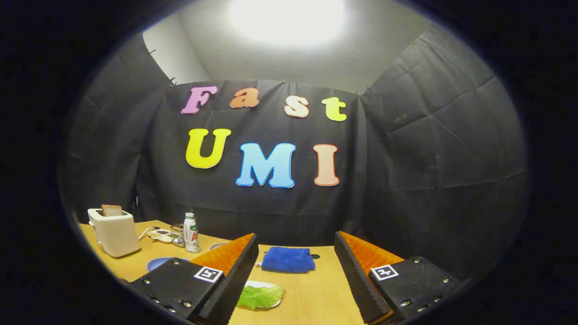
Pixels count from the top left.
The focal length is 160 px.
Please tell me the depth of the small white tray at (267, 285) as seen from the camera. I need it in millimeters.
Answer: The depth is 343 millimetres.
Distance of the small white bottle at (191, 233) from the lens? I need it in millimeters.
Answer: Roughly 500 millimetres.
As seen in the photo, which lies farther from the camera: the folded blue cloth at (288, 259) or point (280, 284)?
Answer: That would be the folded blue cloth at (288, 259).
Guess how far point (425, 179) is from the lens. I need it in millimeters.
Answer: Approximately 491 millimetres.
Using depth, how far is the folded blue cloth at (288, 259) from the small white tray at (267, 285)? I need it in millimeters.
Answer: I'd say 147 millimetres.
